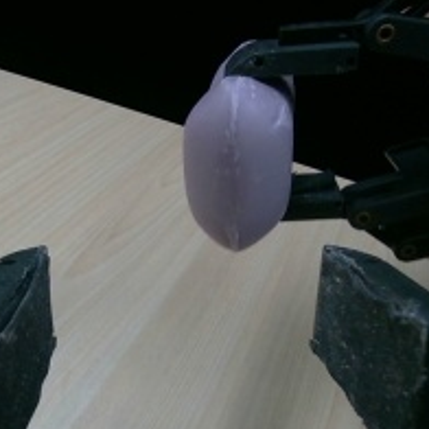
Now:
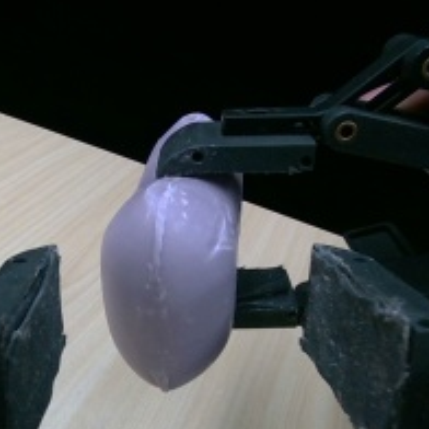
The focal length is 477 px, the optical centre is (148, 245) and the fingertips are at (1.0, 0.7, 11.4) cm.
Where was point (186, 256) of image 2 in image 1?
[255, 124]
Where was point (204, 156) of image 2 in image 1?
[264, 62]
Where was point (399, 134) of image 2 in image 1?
out of view
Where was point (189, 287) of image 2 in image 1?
[257, 150]
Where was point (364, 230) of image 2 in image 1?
[404, 146]
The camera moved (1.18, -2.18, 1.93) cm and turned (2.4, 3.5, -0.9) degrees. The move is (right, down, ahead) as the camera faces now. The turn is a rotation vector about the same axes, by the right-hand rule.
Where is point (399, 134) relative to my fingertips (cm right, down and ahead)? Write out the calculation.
Same point in image 1: out of view, so can't triangulate
Depth by eye ≈ 11.3 cm
Right of the camera = (x - centre x) · depth / focal length = (399 - 148) · 11.3 / 477 = 5.9 cm
Down from the camera = (y - centre y) · depth / focal length = (134 - 245) · 11.3 / 477 = -2.6 cm
Offset = (right, down, depth) - fingertips = (5.9, -2.6, 11.3) - (1.0, 0.7, 11.4) = (4.9, -3.3, -0.1) cm
Would closing now pinch that exact spot? no
